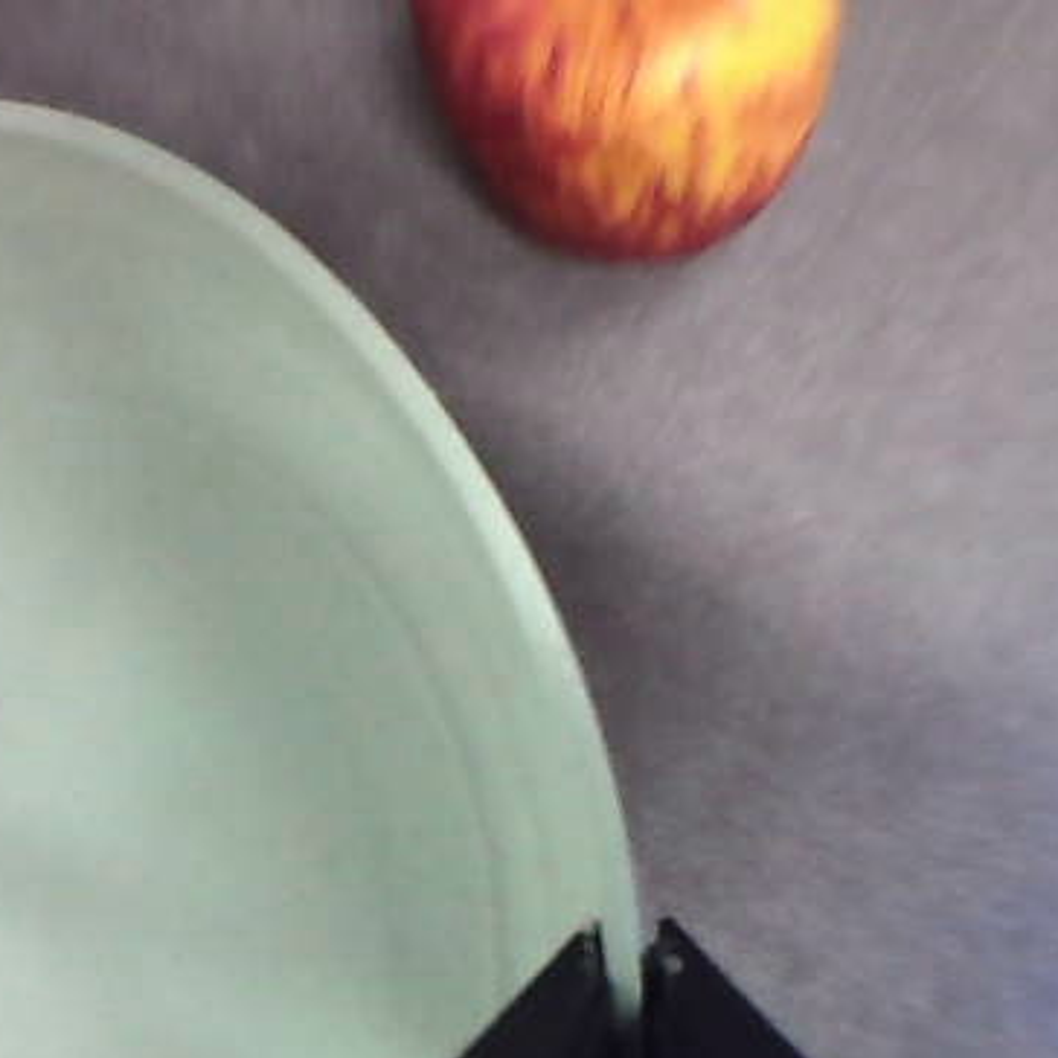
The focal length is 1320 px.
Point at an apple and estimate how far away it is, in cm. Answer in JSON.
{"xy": [629, 100], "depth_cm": 21.3}
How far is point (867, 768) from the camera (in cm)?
25.2
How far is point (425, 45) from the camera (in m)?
0.23
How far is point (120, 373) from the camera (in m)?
0.16
